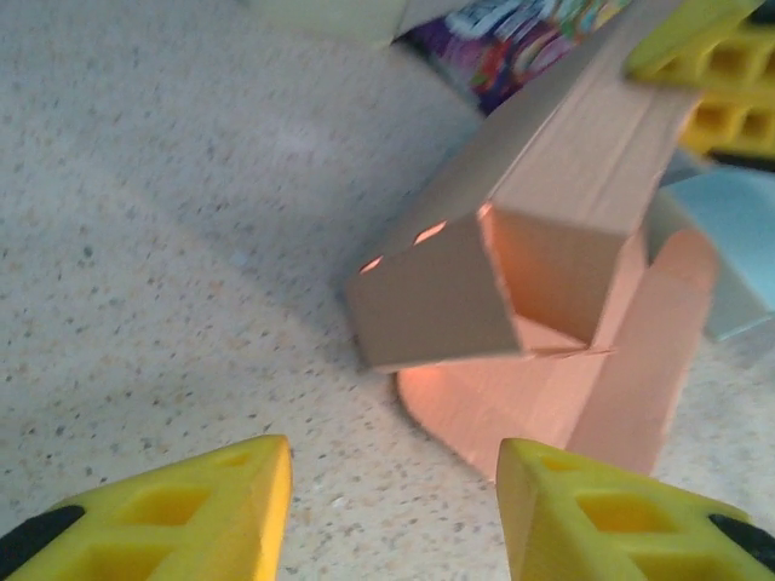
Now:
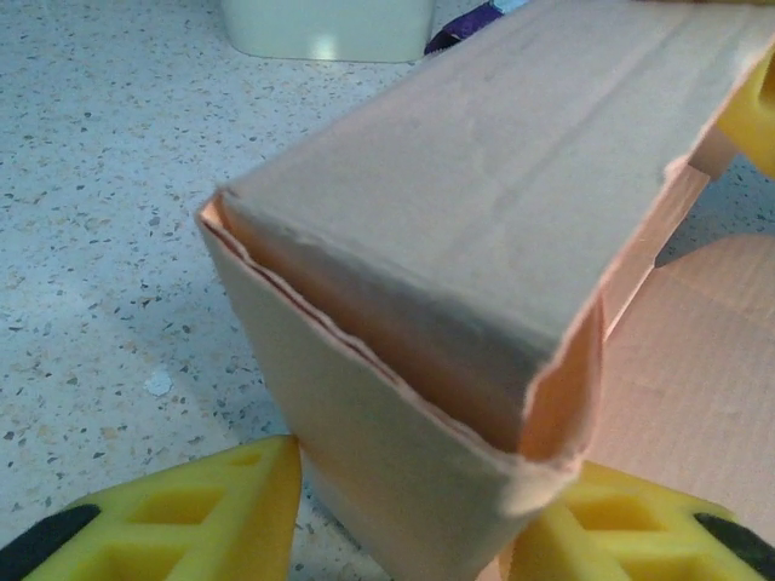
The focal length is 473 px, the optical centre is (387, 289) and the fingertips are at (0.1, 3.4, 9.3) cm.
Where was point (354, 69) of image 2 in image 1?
[341, 44]
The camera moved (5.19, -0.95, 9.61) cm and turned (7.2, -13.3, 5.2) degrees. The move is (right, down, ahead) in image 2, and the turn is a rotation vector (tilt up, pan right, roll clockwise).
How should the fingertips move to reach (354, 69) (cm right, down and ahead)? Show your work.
Same point in image 1: (341, 44)
Lens distortion: small
Without the rotation = (341, 44) rotated by (-7.2, 13.3, -5.2) degrees = (432, 115)
Parallax in x = 432 - 354 = 78 px
Pixels from centre = 432 - 387 = 45 px
Depth = (focal length · move right - pixels from centre · move ahead) / parallax = (473 · 5.19 - 45 · 9.61) / 78 = (2454.87 - 432.45) / 78 = 2022.42 / 78 = 25.9 cm
Right of the camera ≈ -1.8 cm
Down from the camera ≈ -12.2 cm
From the fingertips = (right, down, depth) - fingertips = (-1.8, -12.2, 25.9) - (0.1, 3.4, 9.3) = (-1.9, -15.6, 16.6) cm
Between the fingers? no
